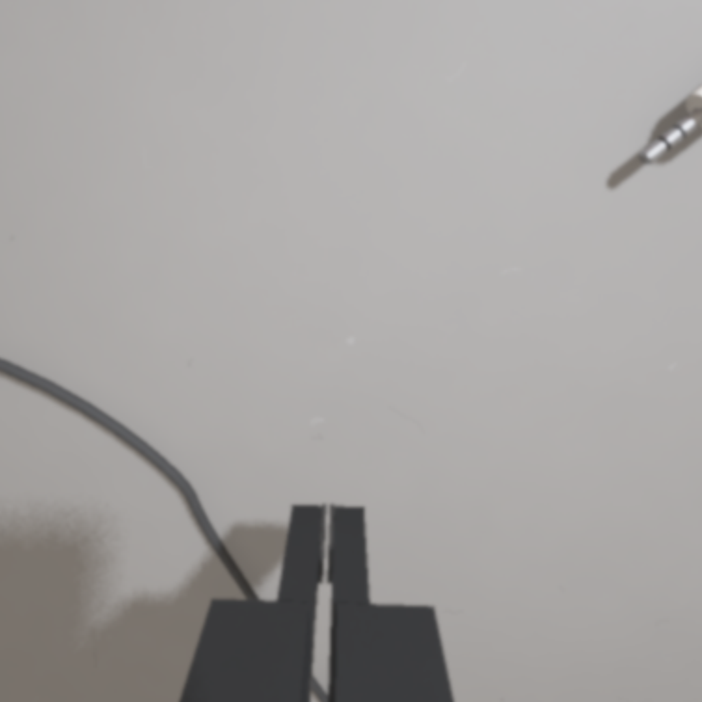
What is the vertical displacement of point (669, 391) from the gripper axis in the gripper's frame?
up 24 mm
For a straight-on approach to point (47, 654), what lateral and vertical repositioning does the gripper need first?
left 112 mm, down 96 mm
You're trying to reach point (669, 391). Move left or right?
right
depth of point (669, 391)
128 mm
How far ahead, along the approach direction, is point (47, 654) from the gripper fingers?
35 mm
